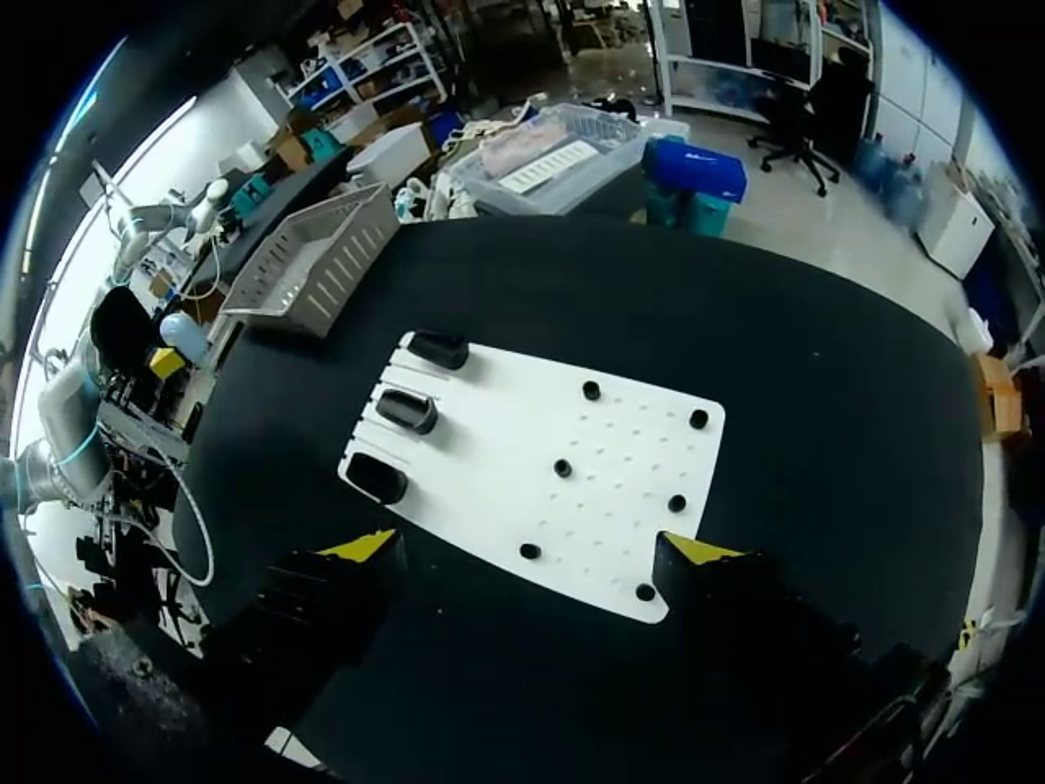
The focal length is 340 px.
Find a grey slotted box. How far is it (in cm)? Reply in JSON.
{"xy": [291, 265], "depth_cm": 53.9}
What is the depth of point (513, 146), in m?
0.69
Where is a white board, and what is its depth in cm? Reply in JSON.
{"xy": [487, 490], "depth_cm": 24.3}
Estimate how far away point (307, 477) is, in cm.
30.5
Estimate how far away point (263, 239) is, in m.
0.80
